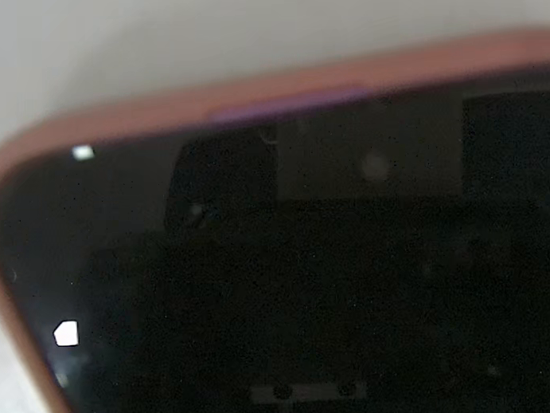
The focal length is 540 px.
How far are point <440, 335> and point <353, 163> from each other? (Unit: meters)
0.025 m.
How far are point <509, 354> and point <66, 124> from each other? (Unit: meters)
0.061 m.
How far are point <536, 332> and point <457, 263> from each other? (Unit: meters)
0.015 m.
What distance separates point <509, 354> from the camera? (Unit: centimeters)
6.8 cm.
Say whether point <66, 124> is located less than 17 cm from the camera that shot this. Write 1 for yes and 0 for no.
1
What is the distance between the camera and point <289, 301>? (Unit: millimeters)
71 mm.
